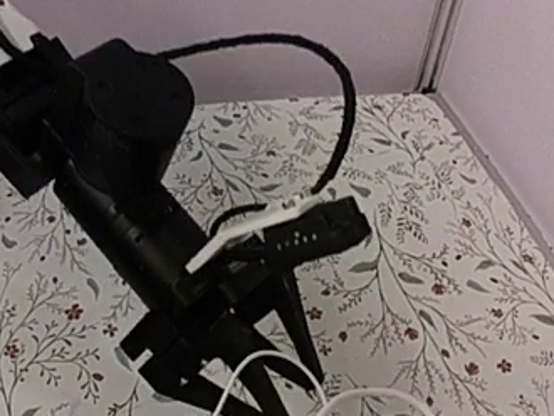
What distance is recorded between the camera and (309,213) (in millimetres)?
284

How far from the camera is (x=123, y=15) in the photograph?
0.775 metres

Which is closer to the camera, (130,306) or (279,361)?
(279,361)

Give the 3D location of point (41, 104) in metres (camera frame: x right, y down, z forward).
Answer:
(-0.141, -0.063, 0.321)

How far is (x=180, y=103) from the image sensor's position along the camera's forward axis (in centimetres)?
28.4

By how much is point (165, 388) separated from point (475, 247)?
1.609 ft

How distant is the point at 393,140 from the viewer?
2.707 feet

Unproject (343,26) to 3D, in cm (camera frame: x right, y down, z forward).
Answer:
(10.5, -29.0, 87.7)

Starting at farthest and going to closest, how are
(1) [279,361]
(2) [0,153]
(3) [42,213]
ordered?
1. (3) [42,213]
2. (1) [279,361]
3. (2) [0,153]

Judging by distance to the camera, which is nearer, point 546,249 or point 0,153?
point 0,153

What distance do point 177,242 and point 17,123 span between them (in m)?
0.119

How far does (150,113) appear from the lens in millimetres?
273

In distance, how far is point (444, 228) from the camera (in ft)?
2.288

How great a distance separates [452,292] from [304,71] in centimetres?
45.7

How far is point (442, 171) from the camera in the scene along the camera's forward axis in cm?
78.0

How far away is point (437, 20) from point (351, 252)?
47.6cm

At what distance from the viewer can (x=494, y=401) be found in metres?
0.525

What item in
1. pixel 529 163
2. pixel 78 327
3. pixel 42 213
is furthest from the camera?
pixel 529 163

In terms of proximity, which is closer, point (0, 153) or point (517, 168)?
point (0, 153)

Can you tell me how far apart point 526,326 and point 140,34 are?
2.135 ft

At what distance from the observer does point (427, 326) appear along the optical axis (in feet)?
1.927

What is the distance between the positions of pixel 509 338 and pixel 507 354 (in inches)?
0.94

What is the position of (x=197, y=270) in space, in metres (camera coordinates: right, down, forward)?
(-0.043, 0.034, 0.304)
